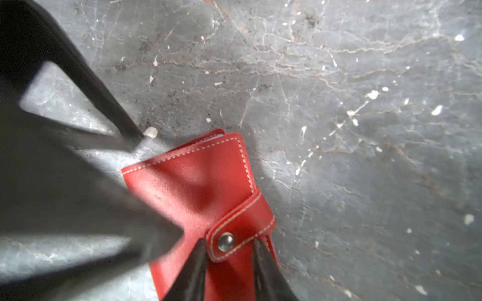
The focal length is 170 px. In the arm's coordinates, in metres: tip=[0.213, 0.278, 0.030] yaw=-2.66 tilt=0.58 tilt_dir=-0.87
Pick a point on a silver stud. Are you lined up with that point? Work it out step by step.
Silver stud: pixel (226, 238)
Where the gripper would land: (228, 247)
Offset right in the picture ~ 0.000 m
Offset up in the picture ~ 0.007 m
Picture right, in the arm's axes = (cos(yaw), sin(yaw)) = (cos(-2.66), sin(-2.66)) = (-0.886, -0.463)
Picture up, in the arm's axes = (-sin(yaw), cos(yaw)) = (0.463, -0.886)
Move = offset right * picture right + offset up * picture up = 0.000 * (-0.886, -0.463) + 0.007 * (0.463, -0.886) = (0.003, -0.006) m
Goal = tip + move = (0.213, 0.278) + (0.003, -0.006) = (0.216, 0.272) m
Distance to move = sqrt(0.003**2 + (-0.006)**2) = 0.007 m
Lined up (within 0.02 m)? 0.007 < 0.02, so yes
